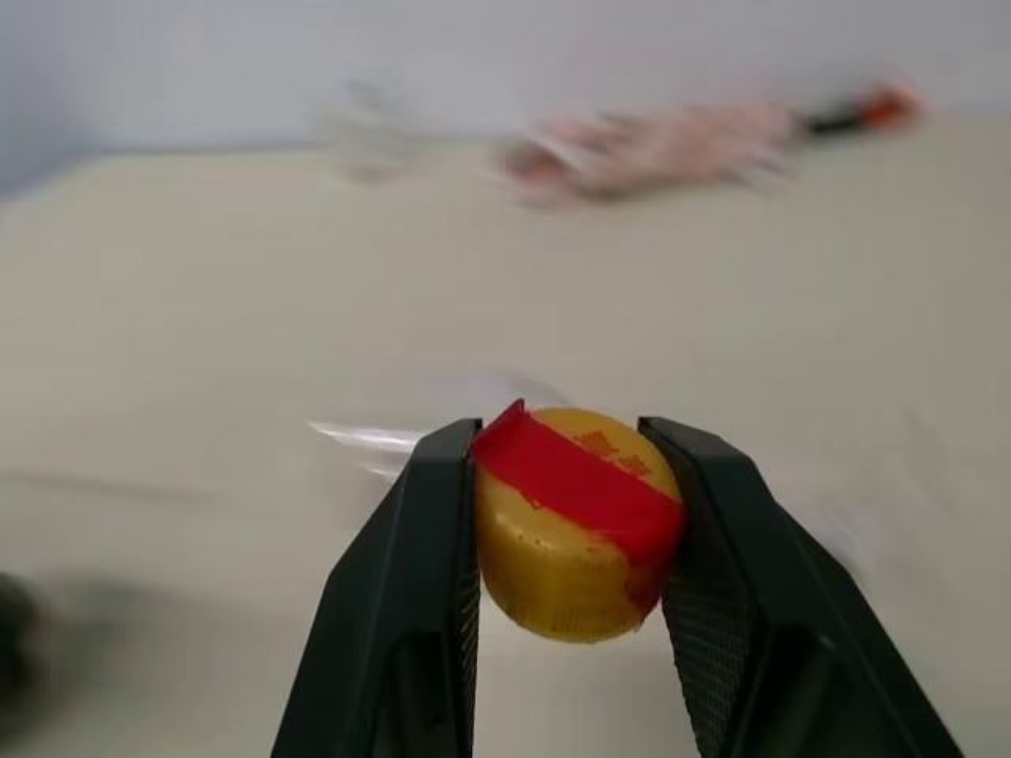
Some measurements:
Determine whether the yellow cap is wider than 1 centimetre. Yes or no?
Yes

